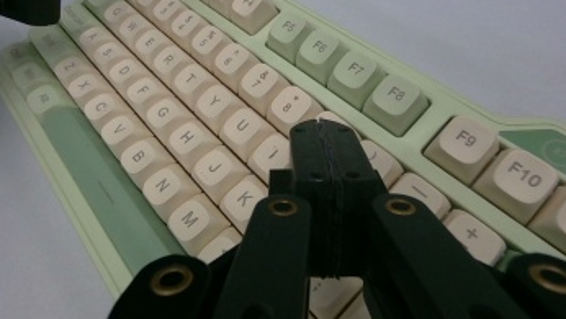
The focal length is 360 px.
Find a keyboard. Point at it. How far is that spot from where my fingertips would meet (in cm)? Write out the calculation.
Where the fingertips would meet: at (315, 146), depth ≈ 11.2 cm
Keyboard: at (159, 89), depth ≈ 16.3 cm
Forward = object depth - fingertip depth = 16.3 - 11.2 = 5.1 cm
Right of the fingertips ≈ -6.8 cm
Down from the fingertips ≈ -2.3 cm
Straight-line distance = √(forward² + right² + down²) = √(5.1² + (-6.8)² + (-2.3)²) = 8.8 cm
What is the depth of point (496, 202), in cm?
11.1
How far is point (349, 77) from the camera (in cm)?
13.8
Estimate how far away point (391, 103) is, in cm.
12.9
